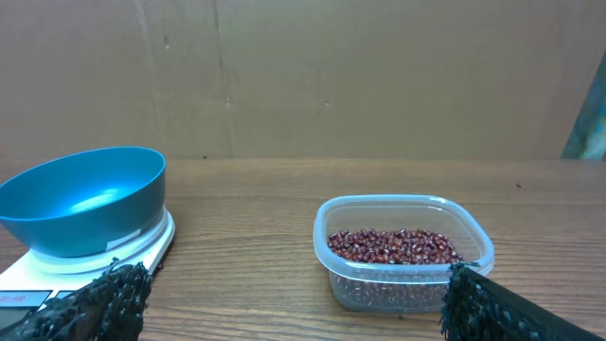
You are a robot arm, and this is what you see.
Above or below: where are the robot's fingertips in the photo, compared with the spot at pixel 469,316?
Above
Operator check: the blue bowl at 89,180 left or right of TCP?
Left
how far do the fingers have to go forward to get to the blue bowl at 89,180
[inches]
Approx. 11.4 inches
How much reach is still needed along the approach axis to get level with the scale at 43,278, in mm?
Approx. 165 millimeters
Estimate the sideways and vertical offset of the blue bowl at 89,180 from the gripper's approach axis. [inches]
Left: 11.1 inches, down: 4.4 inches
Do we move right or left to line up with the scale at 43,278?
Left
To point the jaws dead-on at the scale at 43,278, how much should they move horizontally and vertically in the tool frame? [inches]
Left: 10.5 inches, down: 6.4 inches
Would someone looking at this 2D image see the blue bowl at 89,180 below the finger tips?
No
